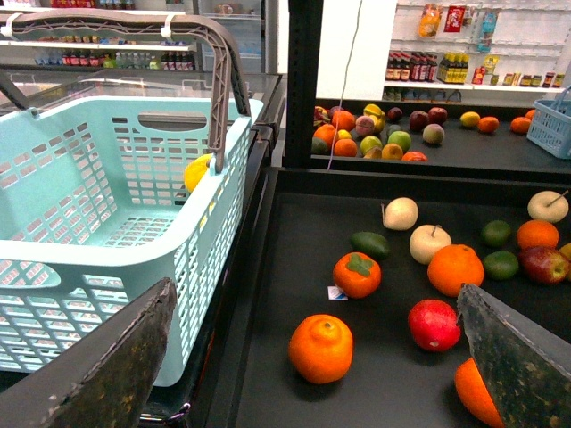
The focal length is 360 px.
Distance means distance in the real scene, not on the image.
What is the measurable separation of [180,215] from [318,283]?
1.602 feet

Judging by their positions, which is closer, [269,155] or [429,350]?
[429,350]

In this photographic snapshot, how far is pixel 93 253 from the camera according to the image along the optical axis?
0.661 ft

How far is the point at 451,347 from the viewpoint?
54.3 centimetres

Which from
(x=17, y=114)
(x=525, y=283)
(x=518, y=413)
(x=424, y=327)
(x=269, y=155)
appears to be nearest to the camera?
(x=518, y=413)

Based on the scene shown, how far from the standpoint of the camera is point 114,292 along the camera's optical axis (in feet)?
0.76

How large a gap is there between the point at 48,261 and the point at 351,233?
70.7 cm

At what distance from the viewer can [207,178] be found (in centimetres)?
28.7

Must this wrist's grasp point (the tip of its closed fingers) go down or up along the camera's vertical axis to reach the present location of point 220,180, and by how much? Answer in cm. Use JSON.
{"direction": "up", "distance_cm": 5.2}

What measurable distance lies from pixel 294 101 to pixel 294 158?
0.16m

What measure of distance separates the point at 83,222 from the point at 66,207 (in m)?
0.04

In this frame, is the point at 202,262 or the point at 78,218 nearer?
the point at 202,262

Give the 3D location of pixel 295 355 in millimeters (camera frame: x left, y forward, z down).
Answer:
(-15, 492, 191)

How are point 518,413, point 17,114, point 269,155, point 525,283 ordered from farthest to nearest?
point 269,155
point 525,283
point 17,114
point 518,413

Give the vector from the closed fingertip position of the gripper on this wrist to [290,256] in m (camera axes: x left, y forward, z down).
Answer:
(-0.003, 0.657, 0.061)

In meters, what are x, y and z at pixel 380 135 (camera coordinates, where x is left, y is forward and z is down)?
(-0.397, 1.476, -0.344)

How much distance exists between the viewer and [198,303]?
351 mm

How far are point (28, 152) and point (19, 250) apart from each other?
277mm

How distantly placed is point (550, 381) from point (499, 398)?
1.9cm

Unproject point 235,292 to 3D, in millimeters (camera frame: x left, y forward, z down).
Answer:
(74, 532, 111)

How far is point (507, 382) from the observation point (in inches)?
3.24

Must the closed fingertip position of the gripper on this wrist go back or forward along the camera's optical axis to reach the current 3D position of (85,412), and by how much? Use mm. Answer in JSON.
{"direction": "back", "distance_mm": 39}

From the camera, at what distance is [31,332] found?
284mm

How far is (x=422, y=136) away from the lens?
149.8 cm

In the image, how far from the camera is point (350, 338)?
1.635ft

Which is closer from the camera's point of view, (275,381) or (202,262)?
(202,262)

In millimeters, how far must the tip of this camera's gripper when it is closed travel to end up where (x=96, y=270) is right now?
152
